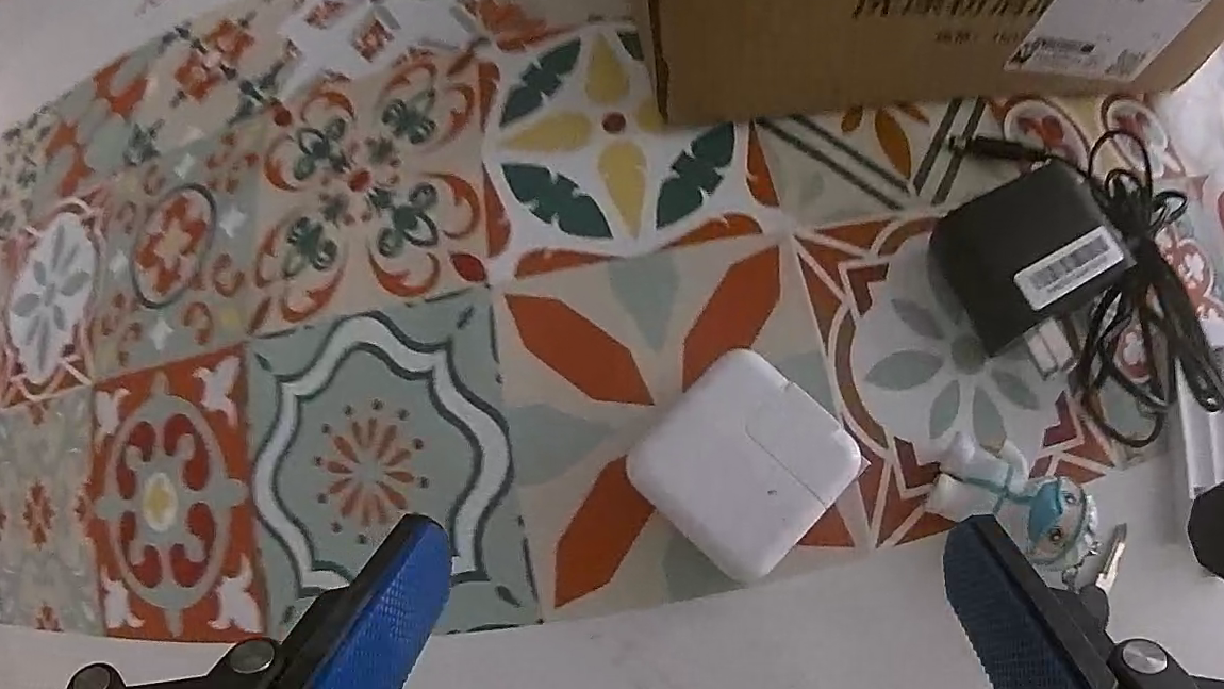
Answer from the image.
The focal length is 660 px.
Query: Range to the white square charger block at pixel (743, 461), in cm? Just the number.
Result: 15.0
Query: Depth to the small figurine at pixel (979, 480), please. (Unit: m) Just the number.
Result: 0.163
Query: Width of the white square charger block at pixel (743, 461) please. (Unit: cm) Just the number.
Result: 4.4
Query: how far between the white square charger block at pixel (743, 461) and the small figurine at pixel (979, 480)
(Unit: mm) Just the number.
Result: 67
